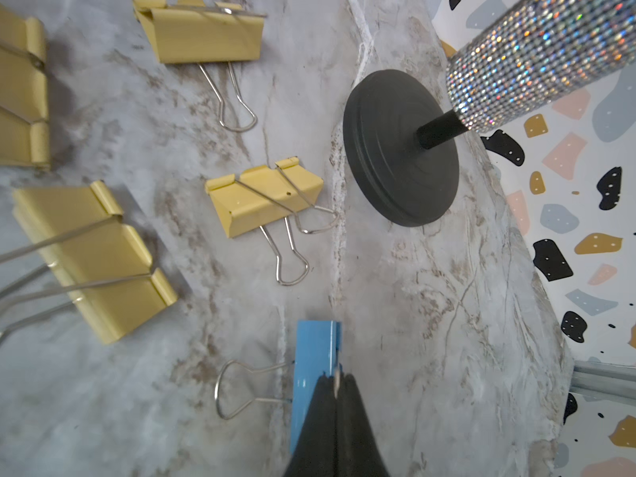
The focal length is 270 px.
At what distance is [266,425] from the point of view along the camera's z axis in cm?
12.8

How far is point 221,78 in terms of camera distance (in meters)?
0.144

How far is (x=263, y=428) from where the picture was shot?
127 mm

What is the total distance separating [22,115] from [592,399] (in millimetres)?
583

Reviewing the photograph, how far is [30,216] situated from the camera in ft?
0.287

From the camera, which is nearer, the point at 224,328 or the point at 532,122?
the point at 224,328

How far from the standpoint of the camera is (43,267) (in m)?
0.101

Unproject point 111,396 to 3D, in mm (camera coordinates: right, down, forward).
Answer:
(-75, 54, 104)

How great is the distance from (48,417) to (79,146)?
0.090 metres

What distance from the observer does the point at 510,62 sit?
9.5 centimetres

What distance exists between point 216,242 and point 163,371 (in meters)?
0.053

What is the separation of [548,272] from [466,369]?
232mm

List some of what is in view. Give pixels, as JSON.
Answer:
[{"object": "blue clip", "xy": [312, 350]}]

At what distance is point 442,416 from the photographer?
0.611 ft

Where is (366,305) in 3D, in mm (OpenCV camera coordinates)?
(31, 40, 168)

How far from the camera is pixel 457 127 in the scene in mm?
162

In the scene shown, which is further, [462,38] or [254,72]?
[462,38]

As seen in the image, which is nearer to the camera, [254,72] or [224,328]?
[224,328]
